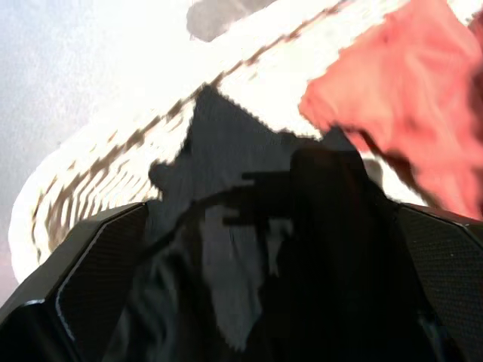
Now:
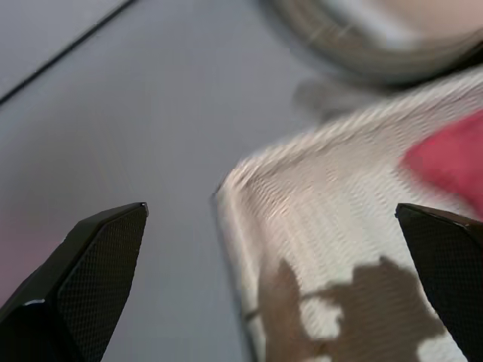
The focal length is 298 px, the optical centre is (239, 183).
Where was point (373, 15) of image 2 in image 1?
out of view
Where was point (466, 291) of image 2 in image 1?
on the gripper
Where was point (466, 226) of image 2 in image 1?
on the gripper
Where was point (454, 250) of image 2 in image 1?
on the gripper
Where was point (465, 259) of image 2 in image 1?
on the gripper
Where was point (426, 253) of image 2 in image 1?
on the gripper
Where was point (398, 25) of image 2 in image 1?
out of view
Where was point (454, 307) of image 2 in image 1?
on the gripper
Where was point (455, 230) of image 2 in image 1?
on the gripper
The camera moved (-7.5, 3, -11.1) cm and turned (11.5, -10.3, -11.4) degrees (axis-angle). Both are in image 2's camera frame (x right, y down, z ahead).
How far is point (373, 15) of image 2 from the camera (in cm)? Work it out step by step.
In image 1: out of view, so can't triangulate
Estimated depth ≈ 30.3 cm
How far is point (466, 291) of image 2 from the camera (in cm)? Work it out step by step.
In image 1: it moves with the camera, so can't triangulate
Estimated depth ≈ 7.6 cm
